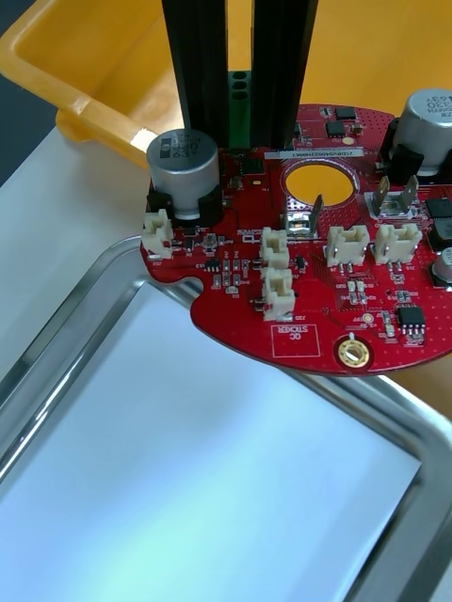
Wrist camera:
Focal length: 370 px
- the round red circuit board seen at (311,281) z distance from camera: 86 mm
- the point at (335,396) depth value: 227 mm
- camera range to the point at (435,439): 198 mm
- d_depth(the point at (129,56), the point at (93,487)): 79 mm
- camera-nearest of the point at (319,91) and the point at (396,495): the point at (396,495)
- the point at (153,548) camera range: 222 mm
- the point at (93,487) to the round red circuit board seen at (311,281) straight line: 219 mm
